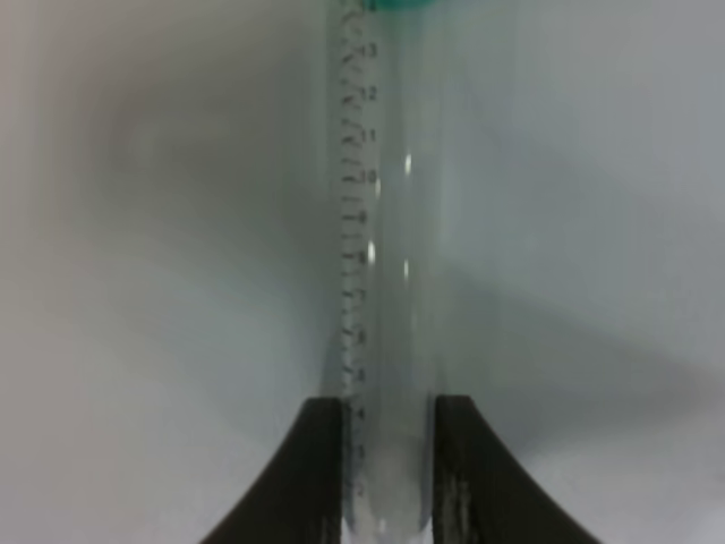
How far away from the viewer does the white bench at 589,228 sit? Measure in centimeters. If something is missing from the image, reply 'not visible'.
The white bench at 589,228 sits about 12.3 cm away.
Give me the depth of the surface at 271,384. Measure in centimeters.
Its depth is about 13.0 cm.
Locate the test tube with one point. If something is missing from the image, reply 'not visible'.
378,228
how far away is the surface at 466,73 from the camera in this shot
Measure in centimeters.
I'd estimate 12.4 cm.
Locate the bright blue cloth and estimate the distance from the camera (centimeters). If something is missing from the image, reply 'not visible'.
not visible
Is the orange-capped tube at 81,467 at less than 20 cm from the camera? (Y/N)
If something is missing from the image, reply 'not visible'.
not visible
